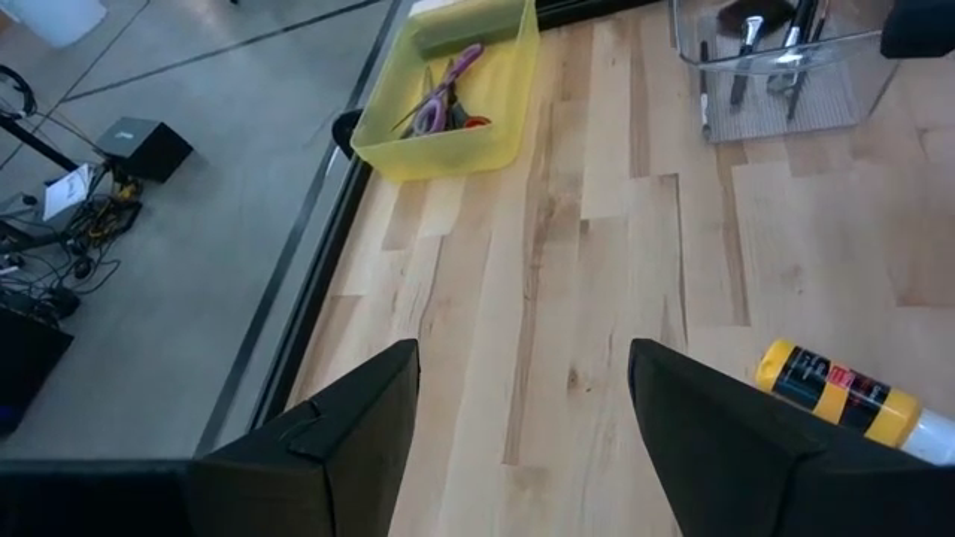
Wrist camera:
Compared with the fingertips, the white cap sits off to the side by 23 cm to the right.
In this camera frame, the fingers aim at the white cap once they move down.
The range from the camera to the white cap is 26 cm.
